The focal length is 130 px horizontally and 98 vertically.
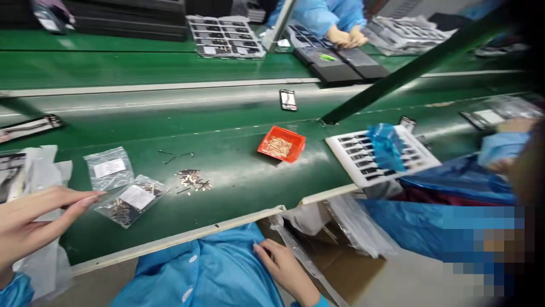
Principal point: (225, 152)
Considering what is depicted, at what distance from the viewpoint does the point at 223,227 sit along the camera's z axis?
14.15 inches

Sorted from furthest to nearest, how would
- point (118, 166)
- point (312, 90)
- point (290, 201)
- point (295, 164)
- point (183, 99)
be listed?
point (312, 90), point (183, 99), point (295, 164), point (290, 201), point (118, 166)

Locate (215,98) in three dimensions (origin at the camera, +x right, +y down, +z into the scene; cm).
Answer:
(-4.6, -31.9, 58.6)

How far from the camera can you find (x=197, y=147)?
0.44 m

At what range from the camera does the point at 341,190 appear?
46.2 centimetres

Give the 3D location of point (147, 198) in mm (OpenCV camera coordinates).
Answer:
(-209, 159, 351)

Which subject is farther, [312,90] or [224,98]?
[312,90]

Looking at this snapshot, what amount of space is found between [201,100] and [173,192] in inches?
19.33

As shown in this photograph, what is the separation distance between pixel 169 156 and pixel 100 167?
0.608ft

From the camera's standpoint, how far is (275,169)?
45.8 centimetres

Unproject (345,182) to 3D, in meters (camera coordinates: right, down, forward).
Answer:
(0.442, 0.143, 0.492)

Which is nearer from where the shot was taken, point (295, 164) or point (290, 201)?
point (290, 201)

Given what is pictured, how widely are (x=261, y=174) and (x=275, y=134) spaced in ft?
0.69

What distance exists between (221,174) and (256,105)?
0.43 metres

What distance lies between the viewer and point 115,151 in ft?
1.30

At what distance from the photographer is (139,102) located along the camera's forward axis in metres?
0.53

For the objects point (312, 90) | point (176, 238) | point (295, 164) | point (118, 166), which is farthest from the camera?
point (312, 90)

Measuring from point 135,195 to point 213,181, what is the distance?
0.683ft

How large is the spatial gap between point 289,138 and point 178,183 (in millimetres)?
426

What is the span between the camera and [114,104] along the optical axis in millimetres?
505

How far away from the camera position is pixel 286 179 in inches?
17.61

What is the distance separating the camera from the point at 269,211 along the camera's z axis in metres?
0.40

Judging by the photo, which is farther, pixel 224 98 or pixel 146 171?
pixel 224 98
